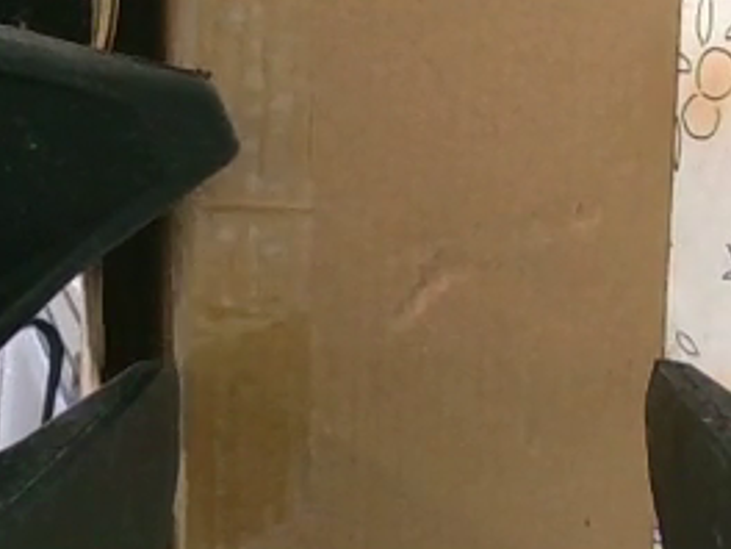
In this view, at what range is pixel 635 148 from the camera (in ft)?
0.618

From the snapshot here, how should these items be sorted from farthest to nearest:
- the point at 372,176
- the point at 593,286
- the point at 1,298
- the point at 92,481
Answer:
the point at 593,286 > the point at 372,176 > the point at 1,298 > the point at 92,481

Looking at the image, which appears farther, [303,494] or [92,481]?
[303,494]

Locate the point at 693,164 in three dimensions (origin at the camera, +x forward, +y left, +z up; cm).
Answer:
(18.9, -5.8, 1.9)

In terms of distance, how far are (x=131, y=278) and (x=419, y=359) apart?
4.5 centimetres

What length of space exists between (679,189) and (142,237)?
0.095 meters

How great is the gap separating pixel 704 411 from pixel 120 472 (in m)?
0.064

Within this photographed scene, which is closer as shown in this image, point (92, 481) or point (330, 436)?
point (92, 481)

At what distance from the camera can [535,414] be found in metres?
0.183

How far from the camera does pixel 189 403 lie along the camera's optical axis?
0.153 meters

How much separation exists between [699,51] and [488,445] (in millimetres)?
78

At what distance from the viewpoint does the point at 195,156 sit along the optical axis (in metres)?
0.143

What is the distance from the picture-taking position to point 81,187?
0.135 metres

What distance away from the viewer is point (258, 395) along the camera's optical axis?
0.520ft

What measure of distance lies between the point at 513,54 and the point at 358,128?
0.102 ft

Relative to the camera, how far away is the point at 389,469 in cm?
17.0

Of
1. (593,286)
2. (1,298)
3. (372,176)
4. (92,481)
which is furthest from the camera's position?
(593,286)

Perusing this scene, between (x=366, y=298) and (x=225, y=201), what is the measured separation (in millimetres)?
27

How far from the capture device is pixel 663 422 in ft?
0.461

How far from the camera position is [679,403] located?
5.14 inches

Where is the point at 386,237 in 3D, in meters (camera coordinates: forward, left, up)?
(0.166, -0.003, 0.006)

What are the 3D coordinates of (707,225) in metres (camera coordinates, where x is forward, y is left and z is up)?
(0.187, -0.060, 0.008)

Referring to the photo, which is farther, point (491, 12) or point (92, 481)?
point (491, 12)
